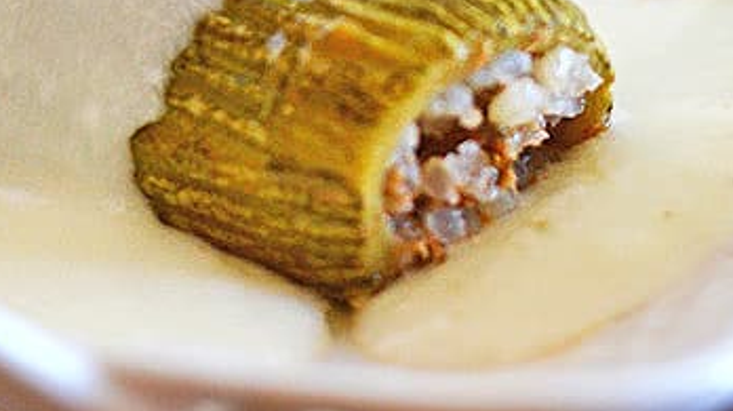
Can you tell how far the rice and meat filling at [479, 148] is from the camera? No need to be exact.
33 cm
